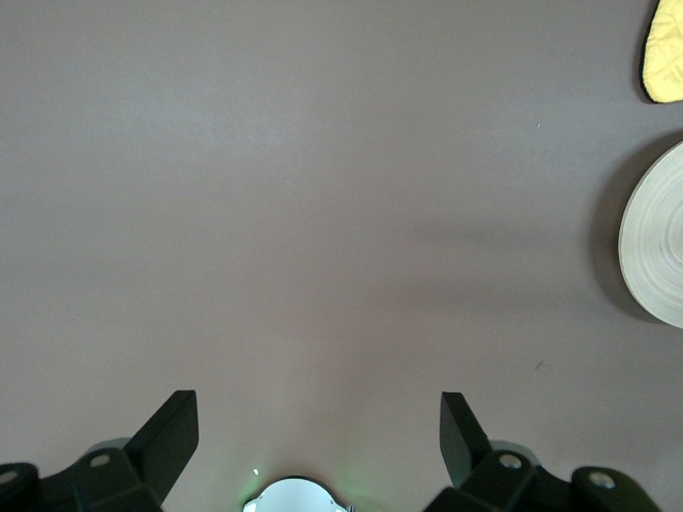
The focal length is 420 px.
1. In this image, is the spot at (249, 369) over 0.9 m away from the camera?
no
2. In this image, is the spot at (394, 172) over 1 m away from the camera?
no
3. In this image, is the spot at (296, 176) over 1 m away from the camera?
no
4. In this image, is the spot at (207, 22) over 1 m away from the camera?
no
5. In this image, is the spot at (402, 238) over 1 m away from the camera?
no
